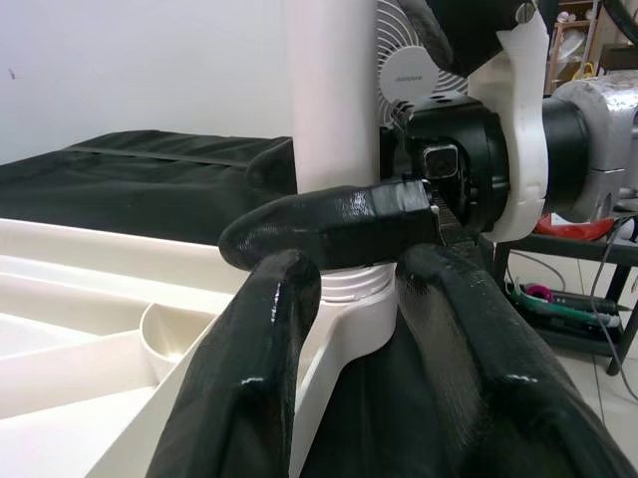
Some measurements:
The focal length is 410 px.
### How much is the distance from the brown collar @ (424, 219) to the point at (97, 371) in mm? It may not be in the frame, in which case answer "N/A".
N/A

### I need the actual distance from the point at (309, 20) to the point at (257, 236), not the on-screen one. Answer in mm.
68 mm

### Point to the threaded collar. It may not be in the frame, in which case answer "N/A".
(354, 289)

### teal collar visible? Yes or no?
no

### Camera distance of the point at (390, 152) in mm?
151 mm

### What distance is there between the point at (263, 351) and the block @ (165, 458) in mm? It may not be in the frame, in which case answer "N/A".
N/A

